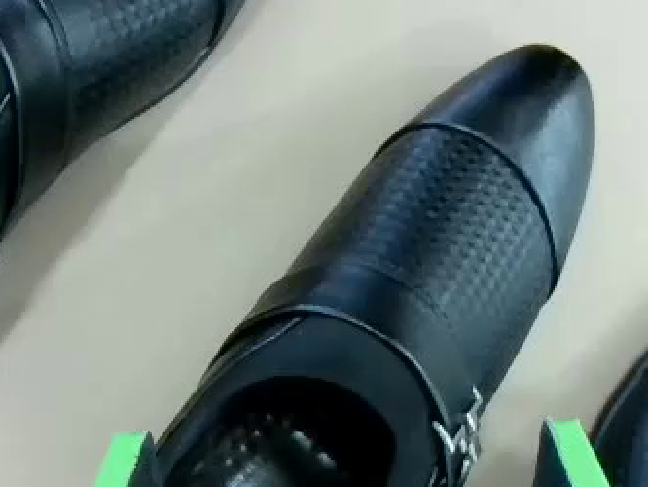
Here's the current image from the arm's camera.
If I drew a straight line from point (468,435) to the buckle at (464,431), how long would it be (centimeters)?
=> about 0.3 centimeters
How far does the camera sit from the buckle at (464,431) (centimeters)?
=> about 18.8 centimeters
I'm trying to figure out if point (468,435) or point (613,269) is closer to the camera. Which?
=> point (468,435)
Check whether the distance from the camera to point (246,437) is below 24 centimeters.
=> yes
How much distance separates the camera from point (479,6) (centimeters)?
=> about 29.3 centimeters
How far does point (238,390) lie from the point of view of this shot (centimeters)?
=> about 16.7 centimeters
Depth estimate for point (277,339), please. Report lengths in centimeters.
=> about 17.3 centimeters
